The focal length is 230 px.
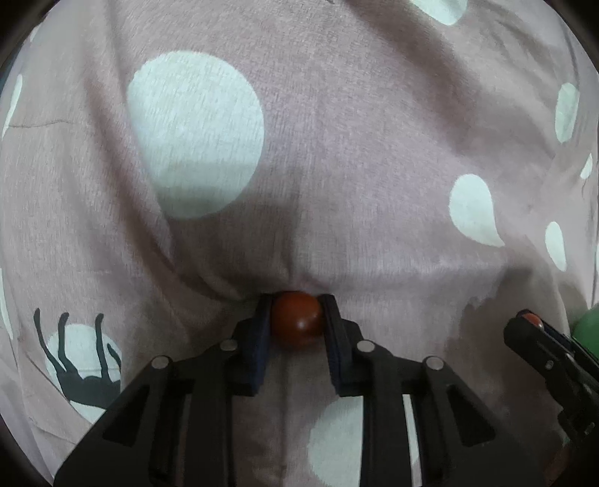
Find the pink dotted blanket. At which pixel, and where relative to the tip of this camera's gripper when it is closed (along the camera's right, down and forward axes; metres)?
[337,169], offset (0.018, -0.070, -0.028)

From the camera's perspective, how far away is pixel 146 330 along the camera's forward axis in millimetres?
78

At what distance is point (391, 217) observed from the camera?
0.111 metres

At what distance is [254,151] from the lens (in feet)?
0.293

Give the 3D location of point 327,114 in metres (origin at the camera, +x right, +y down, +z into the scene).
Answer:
(0.014, -0.064, 0.099)

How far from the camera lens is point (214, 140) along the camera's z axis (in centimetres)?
8.1

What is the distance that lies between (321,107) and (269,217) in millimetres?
60

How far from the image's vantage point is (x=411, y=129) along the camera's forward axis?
11.6cm

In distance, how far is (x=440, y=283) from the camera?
0.110 m

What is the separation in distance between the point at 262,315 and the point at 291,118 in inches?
3.52

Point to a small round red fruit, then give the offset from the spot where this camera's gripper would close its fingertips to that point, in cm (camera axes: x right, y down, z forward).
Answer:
(298, 324), offset (-0.1, 0.1, -3.1)

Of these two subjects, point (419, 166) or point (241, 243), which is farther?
point (419, 166)

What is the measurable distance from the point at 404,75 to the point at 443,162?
6.5 centimetres

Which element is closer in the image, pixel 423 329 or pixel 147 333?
pixel 147 333

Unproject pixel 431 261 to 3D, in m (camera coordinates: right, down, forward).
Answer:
(0.071, 0.009, 0.109)

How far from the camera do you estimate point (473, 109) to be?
96 mm

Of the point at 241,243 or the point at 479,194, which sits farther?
the point at 479,194

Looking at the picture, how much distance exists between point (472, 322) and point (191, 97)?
7.81 inches

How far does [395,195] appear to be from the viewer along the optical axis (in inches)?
4.46
